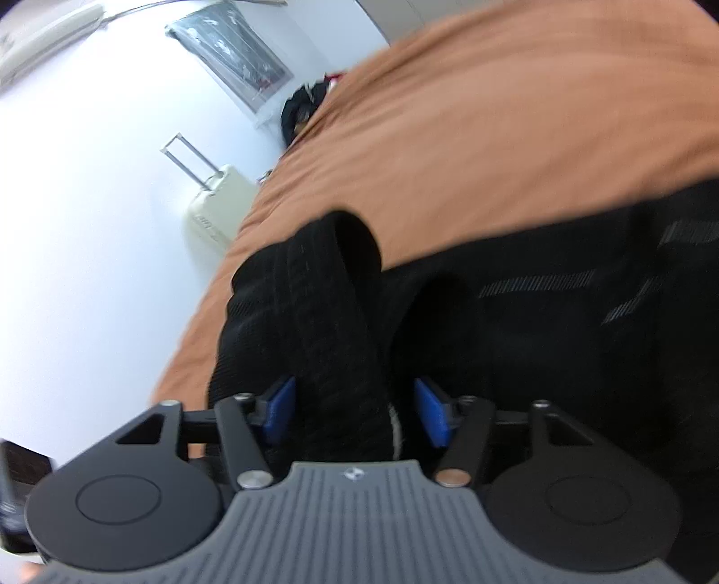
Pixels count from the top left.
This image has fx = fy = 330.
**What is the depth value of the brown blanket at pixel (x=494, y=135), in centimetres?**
~31 cm

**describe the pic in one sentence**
A gripper with blue-tipped fingers is at a black garment spread on an orange-brown cloth, with a cream suitcase by a white wall in the background.

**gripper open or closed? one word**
Open

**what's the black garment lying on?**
It is lying on an orange-brown cloth surface.

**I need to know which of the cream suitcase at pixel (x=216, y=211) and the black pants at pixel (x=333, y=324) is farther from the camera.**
the cream suitcase

